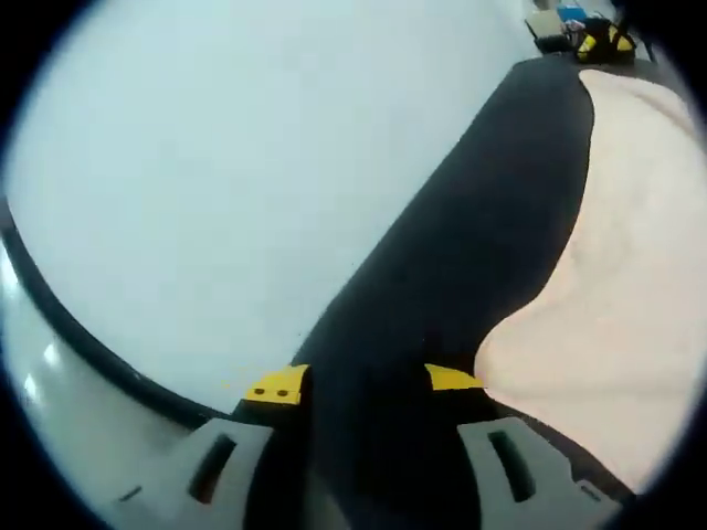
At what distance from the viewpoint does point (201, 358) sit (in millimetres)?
300

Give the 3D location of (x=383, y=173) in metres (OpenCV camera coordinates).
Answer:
(0.042, -0.161, 0.381)

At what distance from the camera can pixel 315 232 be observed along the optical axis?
13.88 inches

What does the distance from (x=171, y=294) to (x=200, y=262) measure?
71 mm

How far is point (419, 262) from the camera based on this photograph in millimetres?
304

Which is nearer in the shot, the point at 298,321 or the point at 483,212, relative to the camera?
the point at 483,212

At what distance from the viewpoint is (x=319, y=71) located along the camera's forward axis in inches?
10.72

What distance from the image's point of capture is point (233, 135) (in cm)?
25.2

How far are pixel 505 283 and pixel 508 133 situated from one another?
12.18 inches

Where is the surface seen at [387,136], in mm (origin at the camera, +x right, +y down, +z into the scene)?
(49, -228, 362)

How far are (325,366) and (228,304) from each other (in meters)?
0.172

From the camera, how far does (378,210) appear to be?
395 mm

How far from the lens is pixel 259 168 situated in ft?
0.938

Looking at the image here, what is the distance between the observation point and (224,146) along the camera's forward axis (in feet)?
0.824

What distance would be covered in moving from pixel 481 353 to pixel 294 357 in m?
0.314

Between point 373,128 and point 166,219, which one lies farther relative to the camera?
point 373,128

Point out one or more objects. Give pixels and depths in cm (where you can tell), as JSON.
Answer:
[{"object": "dark table", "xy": [442, 287], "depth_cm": 25.1}, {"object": "pale towel", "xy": [619, 287]}]

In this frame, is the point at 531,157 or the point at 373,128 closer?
the point at 531,157
